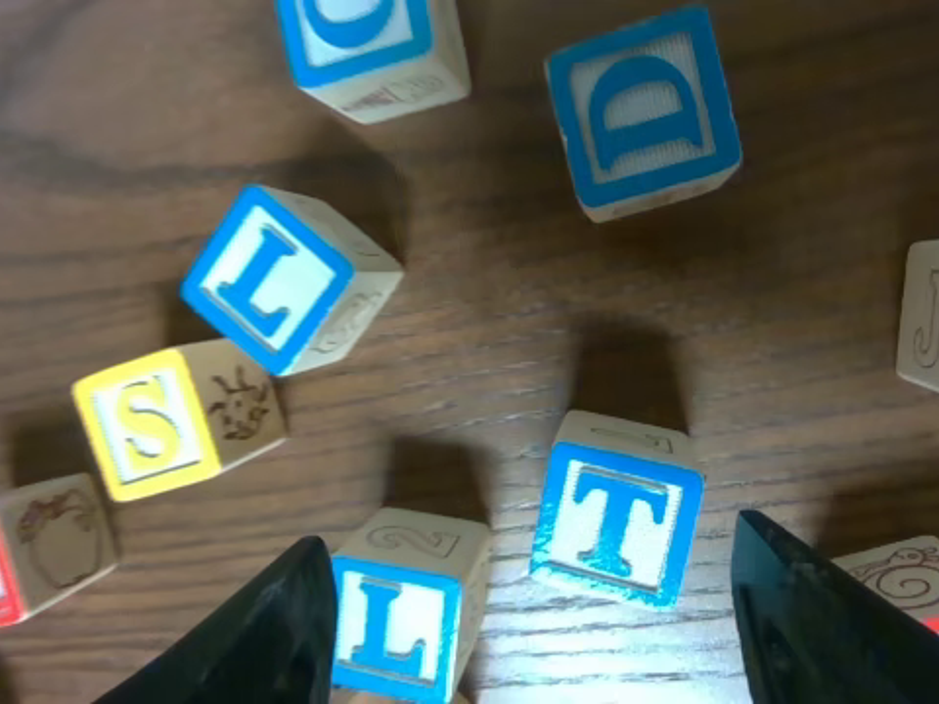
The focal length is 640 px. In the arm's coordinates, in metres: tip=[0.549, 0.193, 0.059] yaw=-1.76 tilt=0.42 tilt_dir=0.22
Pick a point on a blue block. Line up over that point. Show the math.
Blue block: at (623, 499)
Spot straight below the gripper: (542, 515)
Gap right in the picture ≈ 0.016 m
Gap up in the picture ≈ 0.004 m
Picture right, in the arm's axes = (cos(yaw), sin(yaw)) = (cos(-1.76), sin(-1.76)) = (-0.188, -0.982)
Picture up, in the arm's axes = (-sin(yaw), cos(yaw)) = (0.982, -0.188)
Move = gap right × picture right + gap up × picture up = 0.016 × (-0.188, -0.982) + 0.004 × (0.982, -0.188) = (0.001, -0.016) m
Target = tip + move = (0.549, 0.193) + (0.001, -0.016) = (0.550, 0.177) m
Distance to move = √(0.001² + (-0.016)²) = 0.016 m
Lined up to begin with (within 0.02 m)? 0.016 < 0.02, so yes
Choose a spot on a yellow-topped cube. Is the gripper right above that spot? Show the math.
Yellow-topped cube: at (178, 409)
Spot straight below the gripper: (542, 515)
Gap right in the picture ≈ -0.081 m
Gap up in the picture ≈ 0.018 m
Picture right, in the arm's axes = (cos(yaw), sin(yaw)) = (cos(-1.76), sin(-1.76)) = (-0.188, -0.982)
Picture up, in the arm's axes = (-sin(yaw), cos(yaw)) = (0.982, -0.188)
Move = gap right × picture right + gap up × picture up = -0.081 × (-0.188, -0.982) + 0.018 × (0.982, -0.188) = (0.033, 0.076) m
Target = tip + move = (0.549, 0.193) + (0.033, 0.076) = (0.582, 0.269) m
Distance to move = √(0.033² + 0.076²) = 0.083 m
Lined up (within 0.02 m)? 0.083 ≥ 0.02, so no
